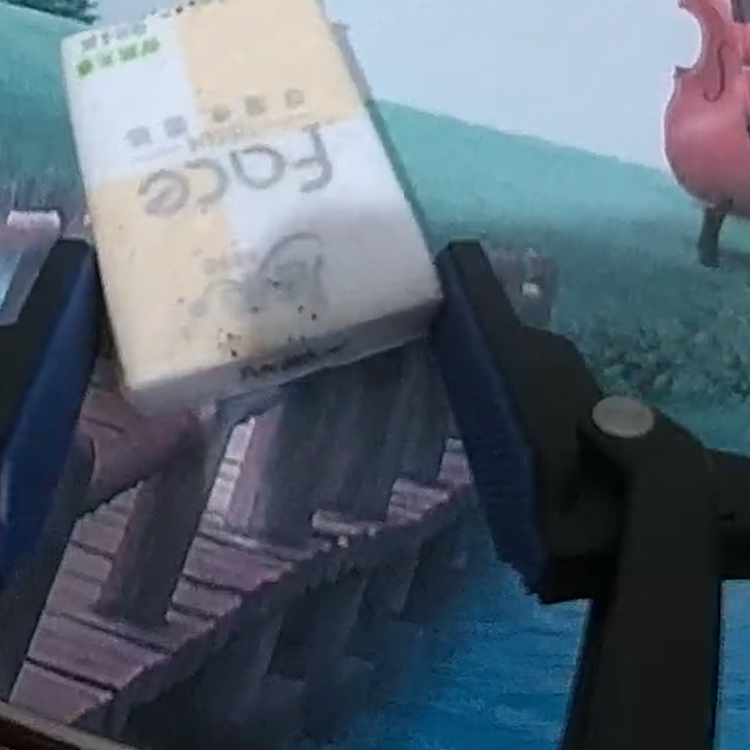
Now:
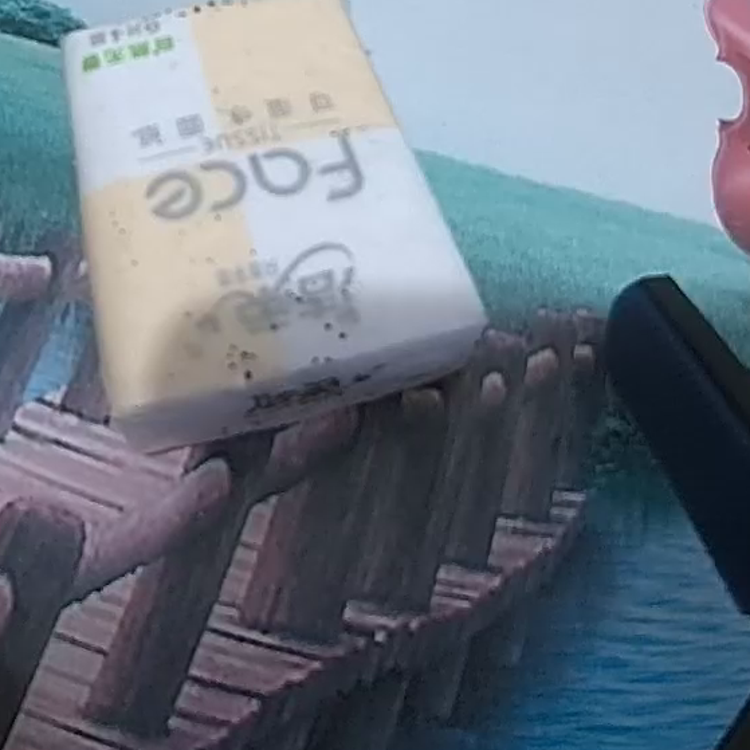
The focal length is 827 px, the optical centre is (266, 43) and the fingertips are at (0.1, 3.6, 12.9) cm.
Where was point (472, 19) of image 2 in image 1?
out of view
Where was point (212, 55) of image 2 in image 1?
[195, 55]
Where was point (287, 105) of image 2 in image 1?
[263, 102]
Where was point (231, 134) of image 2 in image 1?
[213, 133]
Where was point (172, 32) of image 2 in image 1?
[157, 34]
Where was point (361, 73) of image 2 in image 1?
[331, 63]
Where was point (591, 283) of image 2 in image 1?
[538, 223]
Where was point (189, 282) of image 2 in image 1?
[179, 272]
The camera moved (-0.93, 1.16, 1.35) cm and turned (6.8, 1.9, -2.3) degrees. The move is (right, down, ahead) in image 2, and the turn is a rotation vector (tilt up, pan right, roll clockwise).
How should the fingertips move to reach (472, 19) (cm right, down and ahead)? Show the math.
In image 1: out of view, so can't triangulate
Estimated depth ~ 16.1 cm
Right of the camera = (x - centre x) * depth / focal length = (472 - 266) * 16.1 / 827 = 4.0 cm
Down from the camera = (y - centre y) * depth / focal length = (19 - 43) * 16.1 / 827 = -0.5 cm
From the fingertips = (right, down, depth) - fingertips = (4.0, -0.5, 16.1) - (0.1, 3.6, 12.9) = (3.9, -4.1, 3.2) cm
Between the fingers? no
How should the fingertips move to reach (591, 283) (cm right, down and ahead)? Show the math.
In image 1: (538, 223)
Lens distortion: too large to triangulate
Estimated depth ~ 11.9 cm
Right of the camera ~ 5.1 cm
Down from the camera ~ 3.8 cm
From the fingertips = (right, down, depth) - fingertips = (5.1, 3.8, 11.9) - (0.1, 3.6, 12.9) = (5.0, 0.2, -1.0) cm
Between the fingers? maybe
